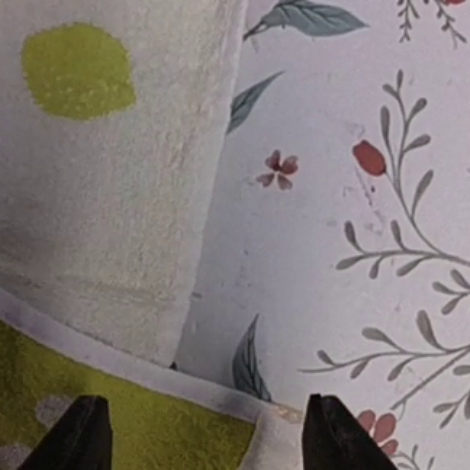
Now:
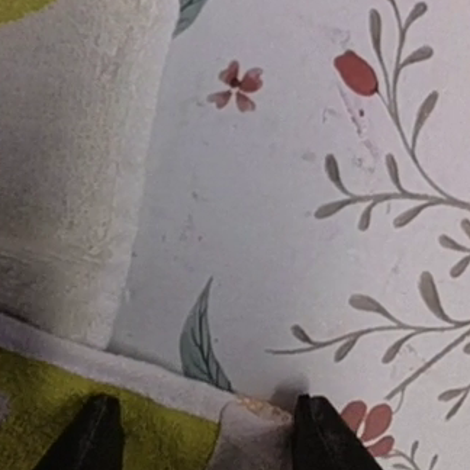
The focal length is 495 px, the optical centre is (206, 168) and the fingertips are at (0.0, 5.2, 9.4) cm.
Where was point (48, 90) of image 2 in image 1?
[129, 173]
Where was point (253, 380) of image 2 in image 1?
[287, 392]
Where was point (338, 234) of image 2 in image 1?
[353, 281]
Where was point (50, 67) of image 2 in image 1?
[130, 155]
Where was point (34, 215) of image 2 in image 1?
[116, 268]
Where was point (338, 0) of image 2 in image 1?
[356, 100]
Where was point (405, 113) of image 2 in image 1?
[406, 188]
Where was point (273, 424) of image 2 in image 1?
[297, 426]
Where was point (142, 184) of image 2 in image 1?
[201, 247]
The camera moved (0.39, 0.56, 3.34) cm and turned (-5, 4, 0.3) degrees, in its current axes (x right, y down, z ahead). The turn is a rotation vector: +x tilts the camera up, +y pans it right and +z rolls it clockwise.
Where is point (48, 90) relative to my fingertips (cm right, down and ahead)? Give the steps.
Match in image 1: (129, 173)
Lens distortion: too large to triangulate
Depth ≈ 10.0 cm
Right of the camera = (x - centre x) * depth / focal length = (48 - 206) * 10.0 / 495 = -3.2 cm
Down from the camera = (y - centre y) * depth / focal length = (90 - 168) * 10.0 / 495 = -1.6 cm
Offset = (right, down, depth) - fingertips = (-3.2, -1.6, 10.0) - (0.0, 5.2, 9.4) = (-3.2, -6.8, 0.6) cm
Between the fingers? no
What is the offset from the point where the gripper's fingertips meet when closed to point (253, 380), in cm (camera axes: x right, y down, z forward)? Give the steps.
Match in image 1: (287, 392)
Lens distortion: too large to triangulate
Depth ≈ 9.6 cm
Right of the camera ≈ 1.0 cm
Down from the camera ≈ 4.4 cm
Offset = (right, down, depth) - fingertips = (1.0, 4.4, 9.6) - (0.0, 5.2, 9.4) = (1.0, -0.8, 0.2) cm
Between the fingers? maybe
